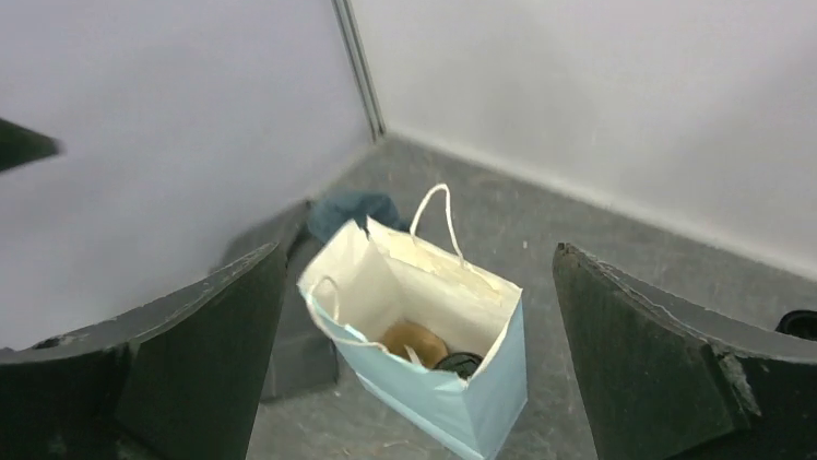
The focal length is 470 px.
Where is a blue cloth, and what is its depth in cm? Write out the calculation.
Location: (356, 205)
Opposite edges: (307, 221), (396, 208)
Size in pixels = √((396 − 307)² + (221 − 208)²) = 90 px
True size ≈ 16.3 cm
Depth = focal length × true size ÷ size in pixels = 470 × 16.3 ÷ 90 = 85.1 cm
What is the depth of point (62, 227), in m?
0.755
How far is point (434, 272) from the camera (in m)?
0.557
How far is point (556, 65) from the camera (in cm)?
79.2
